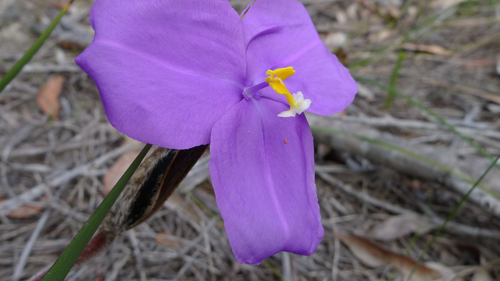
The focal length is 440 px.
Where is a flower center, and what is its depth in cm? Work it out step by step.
Location: (280, 89)
Endpoints: (246, 83), (310, 105)
Span in the image = sqrt((310 - 246)**2 + (105 - 83)**2) = 68 px
Physical span ~ 1.3 cm
Depth = focal length * physical span / span in the image = 440 * 1.3 / 68 = 8.4 cm
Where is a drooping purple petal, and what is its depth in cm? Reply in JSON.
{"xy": [166, 58], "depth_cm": 8.4}
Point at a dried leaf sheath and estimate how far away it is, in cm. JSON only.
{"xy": [137, 199], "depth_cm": 8.5}
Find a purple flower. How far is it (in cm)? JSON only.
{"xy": [222, 97], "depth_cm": 8.8}
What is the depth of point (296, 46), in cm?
10.5
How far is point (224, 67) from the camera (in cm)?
9.1
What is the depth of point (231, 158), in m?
0.083
